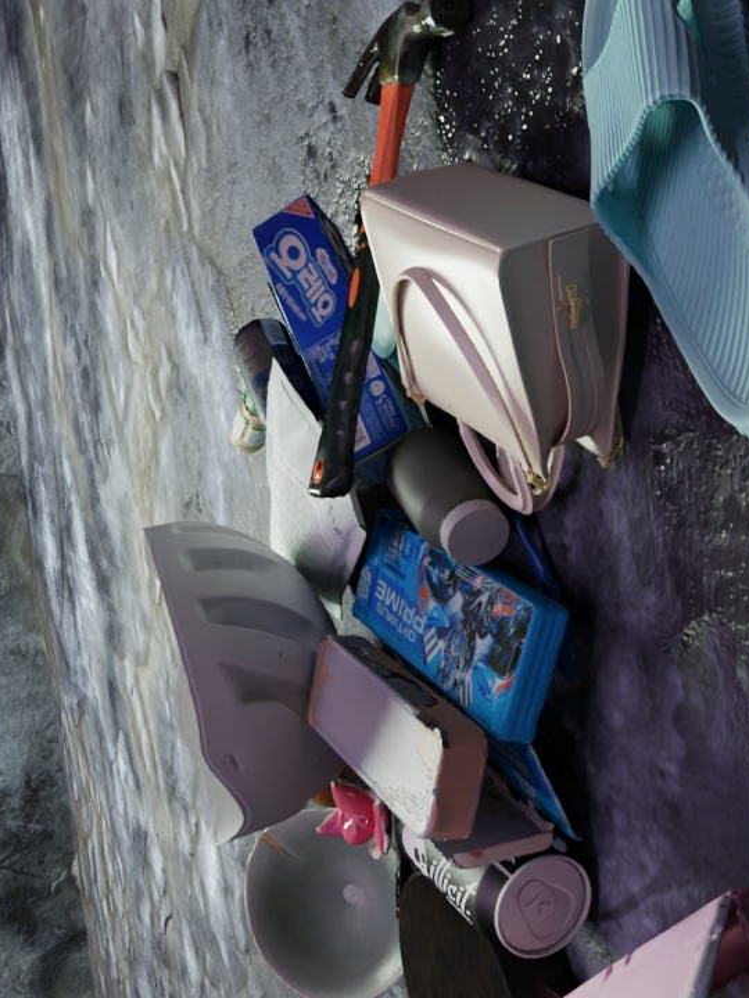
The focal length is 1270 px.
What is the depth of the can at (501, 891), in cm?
86.5
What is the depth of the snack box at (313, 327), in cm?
96.2
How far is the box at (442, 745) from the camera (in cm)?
85.9
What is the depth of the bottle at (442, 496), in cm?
85.3
